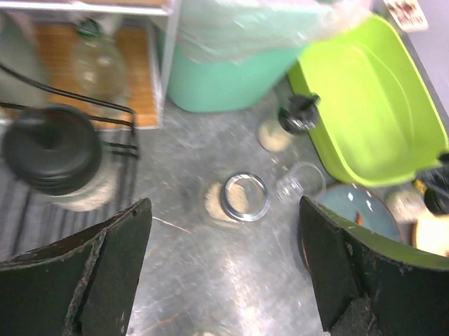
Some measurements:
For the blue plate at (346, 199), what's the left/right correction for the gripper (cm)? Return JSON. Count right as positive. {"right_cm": 22.8}
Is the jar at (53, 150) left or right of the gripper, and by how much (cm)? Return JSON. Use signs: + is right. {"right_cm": -11.2}
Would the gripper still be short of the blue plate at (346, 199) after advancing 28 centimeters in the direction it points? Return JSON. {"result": false}
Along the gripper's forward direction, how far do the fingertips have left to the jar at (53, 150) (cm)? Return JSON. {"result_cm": 4.4}
